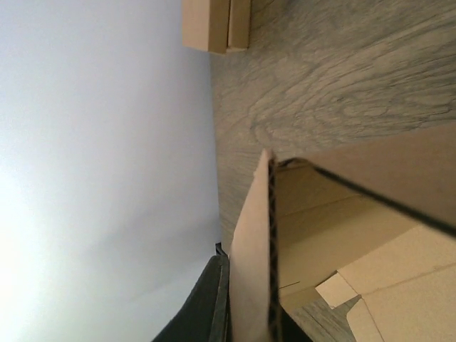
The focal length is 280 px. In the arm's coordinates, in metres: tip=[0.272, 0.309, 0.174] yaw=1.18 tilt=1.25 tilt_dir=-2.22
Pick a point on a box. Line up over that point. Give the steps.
Box: pixel (216, 25)
Spot straight below the gripper: right of the image
Gap right in the image ≈ -0.342 m
Gap up in the image ≈ 0.184 m
Image right, in the arm's axes = (cos(yaw), sin(yaw)) = (cos(1.18), sin(1.18)) = (0.381, 0.925)
Image up, in the arm's axes = (-sin(yaw), cos(yaw)) = (-0.925, 0.381)
Move = gap right × image right + gap up × image up = -0.342 × (0.381, 0.925) + 0.184 × (-0.925, 0.381) = (-0.301, -0.246) m
New position = tip + move = (0.272, 0.309) + (-0.301, -0.246) = (-0.029, 0.063) m
Distance to move = √((-0.301)² + (-0.246)²) = 0.389 m
Already lined up (within 0.02 m)? 0.389 ≥ 0.02, so no
